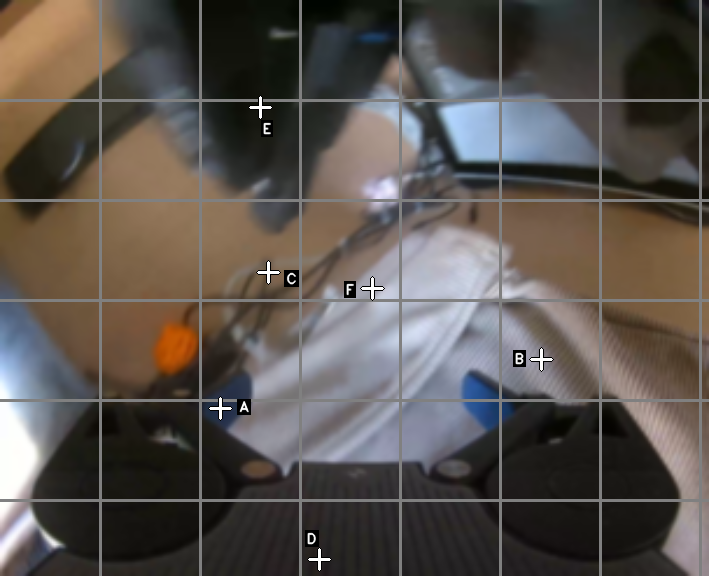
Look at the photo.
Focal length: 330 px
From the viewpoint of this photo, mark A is 10.6 cm away.
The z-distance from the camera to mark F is 30.5 cm.
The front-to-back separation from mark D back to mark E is 2.7 cm.
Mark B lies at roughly 18.7 cm from the camera.
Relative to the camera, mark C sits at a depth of 38.7 cm.
